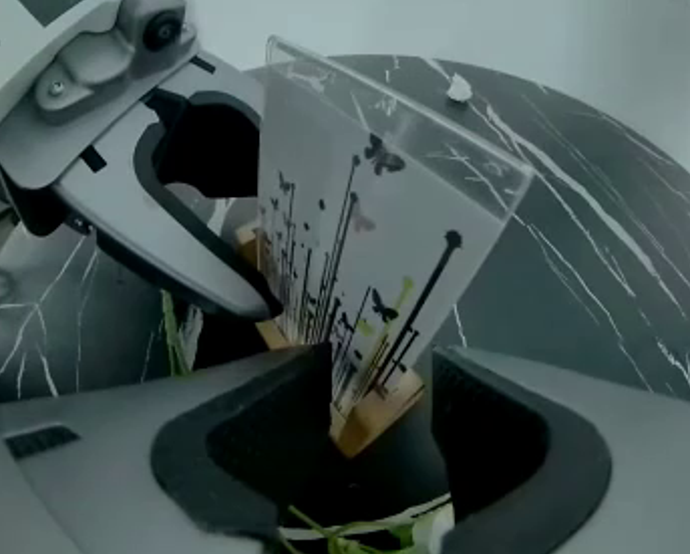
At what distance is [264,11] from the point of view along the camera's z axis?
1.788 feet

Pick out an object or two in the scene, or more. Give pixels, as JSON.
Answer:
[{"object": "clear printed panel", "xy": [363, 226]}]

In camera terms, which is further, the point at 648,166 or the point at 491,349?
the point at 648,166

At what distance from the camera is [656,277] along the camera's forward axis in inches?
6.95

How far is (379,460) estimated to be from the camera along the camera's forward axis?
0.461 feet

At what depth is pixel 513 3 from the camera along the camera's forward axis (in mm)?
298

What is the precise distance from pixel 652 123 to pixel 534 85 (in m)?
0.212

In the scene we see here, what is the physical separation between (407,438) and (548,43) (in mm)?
544

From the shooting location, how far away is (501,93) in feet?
1.139

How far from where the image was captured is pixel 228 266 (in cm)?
11.8

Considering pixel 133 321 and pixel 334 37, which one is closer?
pixel 133 321

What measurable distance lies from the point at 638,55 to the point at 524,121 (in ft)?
0.803

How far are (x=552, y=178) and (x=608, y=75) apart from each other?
288mm

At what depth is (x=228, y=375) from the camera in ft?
0.257

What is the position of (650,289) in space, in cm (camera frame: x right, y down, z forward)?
(23.3, 2.4, 17.2)

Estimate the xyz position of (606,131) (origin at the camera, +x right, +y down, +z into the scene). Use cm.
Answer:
(36.1, -18.3, 29.4)

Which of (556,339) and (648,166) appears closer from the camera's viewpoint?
(556,339)

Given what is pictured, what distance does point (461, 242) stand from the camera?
68 millimetres
